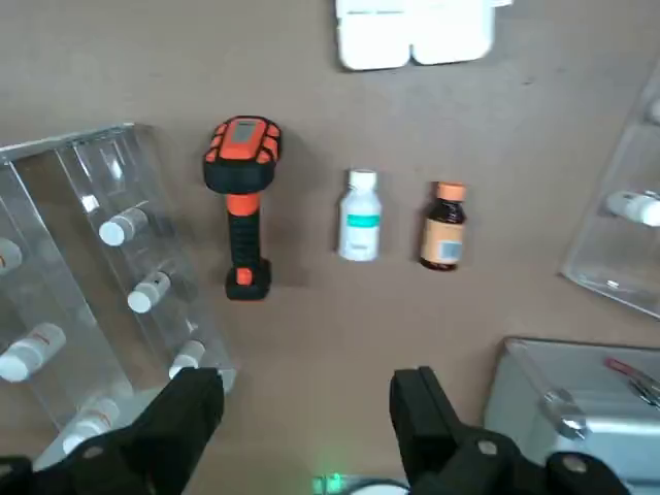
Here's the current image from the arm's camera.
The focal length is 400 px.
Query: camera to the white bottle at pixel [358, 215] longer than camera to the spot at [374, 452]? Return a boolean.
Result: False
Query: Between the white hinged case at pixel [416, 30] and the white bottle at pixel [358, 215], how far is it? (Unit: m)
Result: 0.196 m
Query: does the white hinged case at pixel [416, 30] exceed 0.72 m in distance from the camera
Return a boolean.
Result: False
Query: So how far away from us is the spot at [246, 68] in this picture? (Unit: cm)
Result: 42.5 cm
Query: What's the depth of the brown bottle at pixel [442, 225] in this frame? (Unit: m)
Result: 0.448 m
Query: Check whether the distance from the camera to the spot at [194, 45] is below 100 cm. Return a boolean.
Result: True
